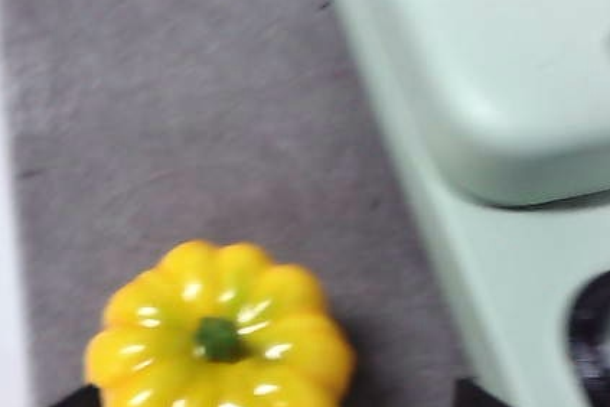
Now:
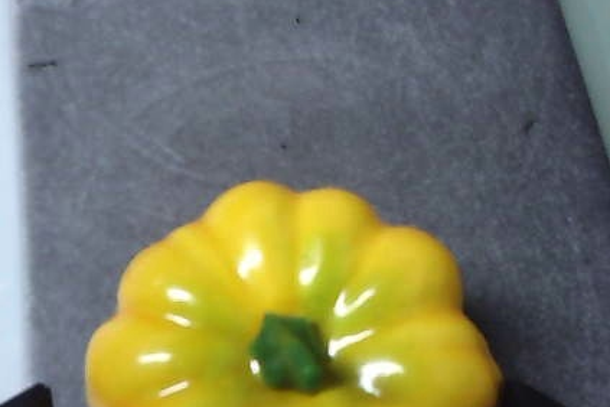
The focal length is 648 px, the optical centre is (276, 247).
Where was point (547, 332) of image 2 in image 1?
[394, 339]
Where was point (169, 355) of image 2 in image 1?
[141, 346]
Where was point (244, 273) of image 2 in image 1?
[186, 295]
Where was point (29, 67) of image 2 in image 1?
[21, 175]
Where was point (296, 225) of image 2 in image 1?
[218, 265]
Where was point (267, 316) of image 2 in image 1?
[203, 318]
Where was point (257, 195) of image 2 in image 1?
[194, 248]
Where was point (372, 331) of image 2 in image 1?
[267, 322]
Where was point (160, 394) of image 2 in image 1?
[136, 368]
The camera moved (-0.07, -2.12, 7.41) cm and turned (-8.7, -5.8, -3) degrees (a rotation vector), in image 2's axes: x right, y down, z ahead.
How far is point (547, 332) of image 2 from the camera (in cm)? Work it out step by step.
Match in image 1: (394, 339)
Lens distortion: small
Corrected for the turn = (394, 339) rotated by (8.7, 5.8, 3) degrees = (459, 249)
Disparity in x = 459 − 547 = -88 px
Pixels from centre = 459 − 276 = 183 px
Depth = (focal length × move right − pixels from centre × move ahead) ÷ disparity = (648 × (-0.07) − 183 × 7.41) ÷ (-88) = (-45.36 − 1356.03) ÷ (-88) = -1401.39 ÷ (-88) = 15.9 cm
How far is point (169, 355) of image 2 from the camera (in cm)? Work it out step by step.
Match in image 1: (141, 346)
Lens distortion: small
Corrected for the turn = (141, 346) rotated by (8.7, 5.8, 3) degrees = (207, 241)
Disparity in y = 241 − 355 = -114 px
Pixels from centre = 241 − 247 = -6 px
Depth = (focal length × move down − pixels from centre × move ahead) ÷ disparity = (648 × (-2.12) − (-6) × 7.41) ÷ (-114) = (-1373.76 − (-44.46)) ÷ (-114) = -1329.3 ÷ (-114) = 11.7 cm
